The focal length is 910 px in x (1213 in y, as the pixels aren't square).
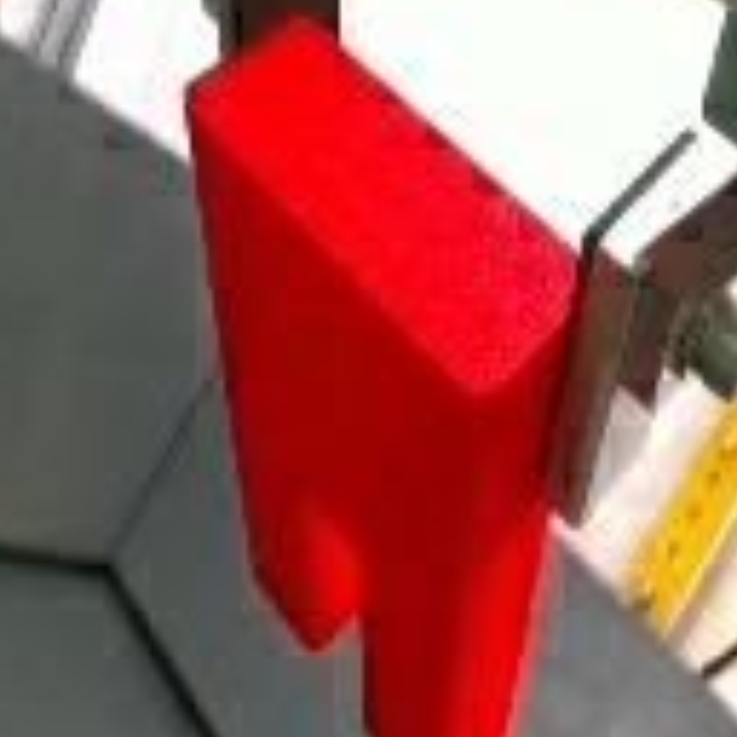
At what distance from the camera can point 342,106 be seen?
0.130 m

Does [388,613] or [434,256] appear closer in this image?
[434,256]

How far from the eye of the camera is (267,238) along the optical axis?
0.418 ft

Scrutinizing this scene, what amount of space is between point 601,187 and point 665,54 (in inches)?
3.23

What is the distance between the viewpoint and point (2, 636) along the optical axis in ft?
1.319

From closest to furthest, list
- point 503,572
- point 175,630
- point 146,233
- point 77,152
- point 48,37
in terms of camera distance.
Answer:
point 503,572 < point 175,630 < point 77,152 < point 146,233 < point 48,37

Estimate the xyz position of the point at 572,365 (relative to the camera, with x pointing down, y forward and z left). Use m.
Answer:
(0.000, 0.110, -0.025)

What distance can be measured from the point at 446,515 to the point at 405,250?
0.027 metres

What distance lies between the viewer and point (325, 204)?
0.121 meters

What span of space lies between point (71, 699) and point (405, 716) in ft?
0.928

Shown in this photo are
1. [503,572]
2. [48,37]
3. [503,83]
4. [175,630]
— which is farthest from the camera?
[48,37]

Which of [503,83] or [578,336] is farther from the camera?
[503,83]

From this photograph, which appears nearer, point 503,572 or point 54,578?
point 503,572

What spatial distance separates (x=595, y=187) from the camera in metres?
0.663

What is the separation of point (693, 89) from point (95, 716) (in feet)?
1.648

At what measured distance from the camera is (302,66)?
0.134 m

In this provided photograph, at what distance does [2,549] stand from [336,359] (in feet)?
1.207

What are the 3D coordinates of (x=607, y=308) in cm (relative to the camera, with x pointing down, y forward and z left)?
(-0.5, 10.2, -2.7)

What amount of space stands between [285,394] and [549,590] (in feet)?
1.185

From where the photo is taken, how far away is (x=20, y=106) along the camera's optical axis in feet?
1.589

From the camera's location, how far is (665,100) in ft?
2.146

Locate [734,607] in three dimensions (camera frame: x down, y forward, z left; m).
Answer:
(0.109, 0.538, -0.222)

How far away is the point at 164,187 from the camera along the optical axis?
0.562 metres
